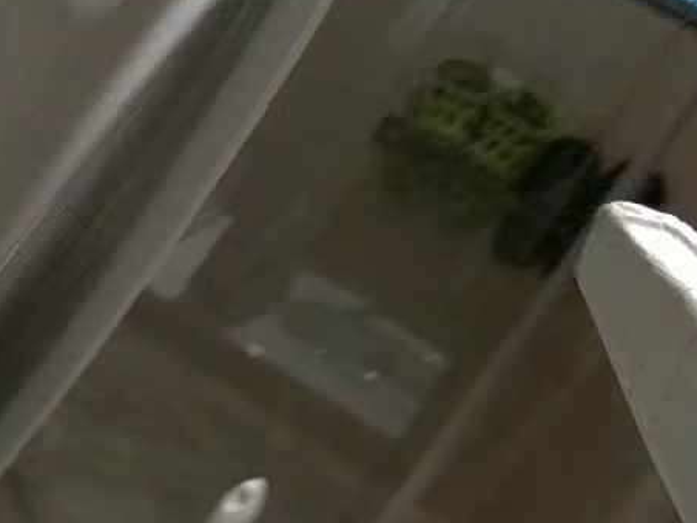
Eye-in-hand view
What is the depth value of the surface at (x=500, y=159) (metres)? Just the number.
=> 1.60
1 meter — is the surface at (x=623, y=6) closer than that to the camera? (Y/N)
=> N
In three-dimensional space, how far apart are the surface at (x=397, y=59) and the surface at (x=545, y=165) (metres)? Just the number.
=> 0.27
the surface at (x=432, y=51) further than 1 meter from cam
(Y/N)
=> Y
camera to the surface at (x=350, y=252) distance pls
Use metres. Just the number.
=> 1.64
How far is the surface at (x=571, y=104) from me, looking through this camera (metres)? Just the number.
=> 1.58
Tell me the distance between the camera and the surface at (x=397, y=59). Use metres. Just the number.
=> 1.59
How far from the surface at (x=432, y=51) is the surface at (x=500, y=159) (metres)? Just the number.
=> 0.19
